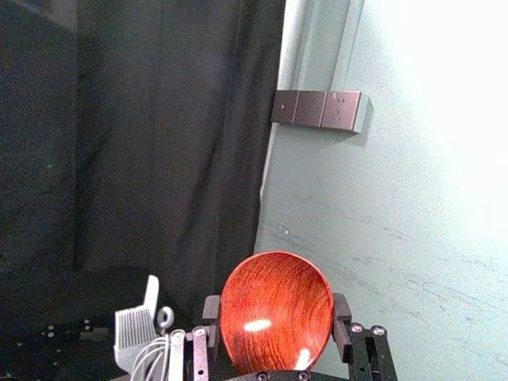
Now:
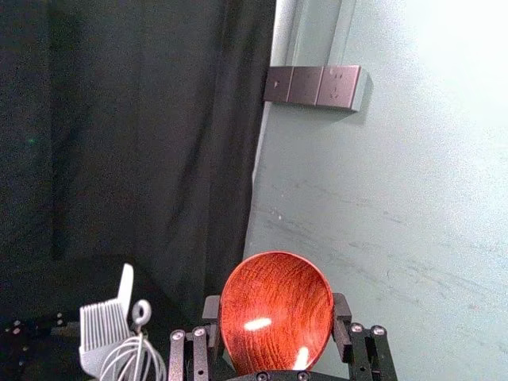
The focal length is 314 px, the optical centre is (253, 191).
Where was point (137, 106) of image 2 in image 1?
[154, 128]
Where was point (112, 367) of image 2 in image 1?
[142, 364]
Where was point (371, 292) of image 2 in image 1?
[374, 305]
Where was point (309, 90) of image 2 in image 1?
[314, 113]
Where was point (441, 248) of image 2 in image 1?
[439, 263]
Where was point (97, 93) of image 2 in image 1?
[117, 117]
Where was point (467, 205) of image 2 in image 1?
[463, 223]
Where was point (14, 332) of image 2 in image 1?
[49, 335]
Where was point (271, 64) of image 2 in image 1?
[278, 88]
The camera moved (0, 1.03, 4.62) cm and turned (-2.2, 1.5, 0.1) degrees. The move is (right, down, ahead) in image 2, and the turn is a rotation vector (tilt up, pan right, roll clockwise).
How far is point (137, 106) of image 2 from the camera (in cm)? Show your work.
In image 1: (154, 128)
Lens distortion: small
Without the rotation = (154, 128) rotated by (2.2, -1.5, -0.1) degrees = (144, 115)
Parallax in y = 115 - 106 = 9 px, too small to triangulate
Estimated depth ≈ 75.4 cm
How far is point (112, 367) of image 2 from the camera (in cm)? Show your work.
In image 1: (142, 364)
Lens distortion: small
Without the rotation = (142, 364) rotated by (2.2, -1.5, -0.1) degrees = (135, 350)
Parallax in x = 135 - 112 = 23 px
Pixels from centre = 135 - 253 = -118 px
Depth = (focal length · move right - pixels from centre · move ahead) / parallax = (314 · 0 - (-118) · 4.62) / 23 = (0 - (-545.16)) / 23 = 545.16 / 23 = 23.7 cm
